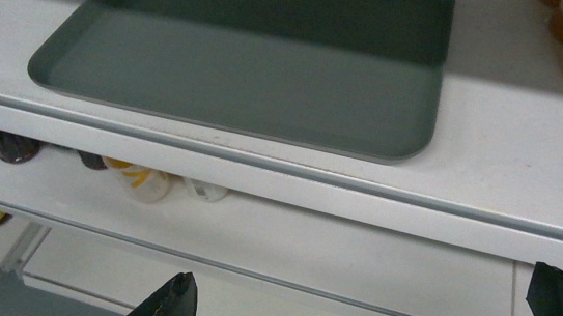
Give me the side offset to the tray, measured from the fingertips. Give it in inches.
3.0 inches left.
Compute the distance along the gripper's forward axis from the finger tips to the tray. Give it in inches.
Something like 12.6 inches.
